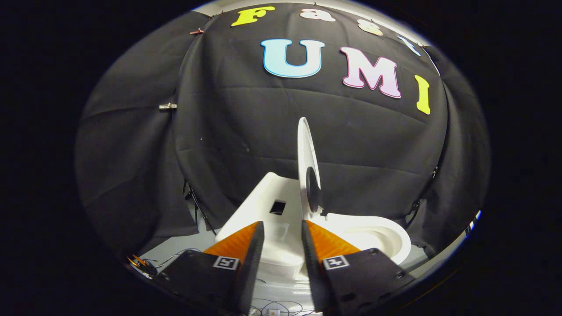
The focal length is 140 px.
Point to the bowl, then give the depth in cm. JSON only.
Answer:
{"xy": [377, 235], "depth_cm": 48.5}

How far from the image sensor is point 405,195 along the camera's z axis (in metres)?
0.747

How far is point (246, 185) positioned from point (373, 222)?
70.7 cm

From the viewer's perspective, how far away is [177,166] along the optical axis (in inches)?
30.49

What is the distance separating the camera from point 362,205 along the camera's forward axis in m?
0.792

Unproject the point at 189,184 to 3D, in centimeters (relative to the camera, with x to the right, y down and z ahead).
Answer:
(-67.2, 16.4, 84.3)

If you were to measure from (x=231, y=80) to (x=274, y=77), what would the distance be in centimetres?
22.0

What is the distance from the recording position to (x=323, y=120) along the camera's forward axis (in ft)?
2.083

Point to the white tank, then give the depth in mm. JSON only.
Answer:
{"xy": [269, 197], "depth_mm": 370}

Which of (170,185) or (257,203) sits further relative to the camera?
(170,185)

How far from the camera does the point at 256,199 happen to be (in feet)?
1.122

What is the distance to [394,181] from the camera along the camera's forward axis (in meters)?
0.715

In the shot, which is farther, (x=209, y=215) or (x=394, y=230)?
(x=209, y=215)

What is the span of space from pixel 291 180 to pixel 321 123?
346 mm

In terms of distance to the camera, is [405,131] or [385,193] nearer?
[405,131]

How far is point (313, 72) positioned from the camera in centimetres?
54.8

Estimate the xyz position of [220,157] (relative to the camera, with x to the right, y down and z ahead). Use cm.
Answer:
(-37.0, -4.3, 76.9)

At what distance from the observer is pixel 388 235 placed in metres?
0.435

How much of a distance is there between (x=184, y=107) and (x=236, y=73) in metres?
0.364

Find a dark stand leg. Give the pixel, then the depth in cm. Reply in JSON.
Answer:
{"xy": [196, 202], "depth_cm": 95.7}
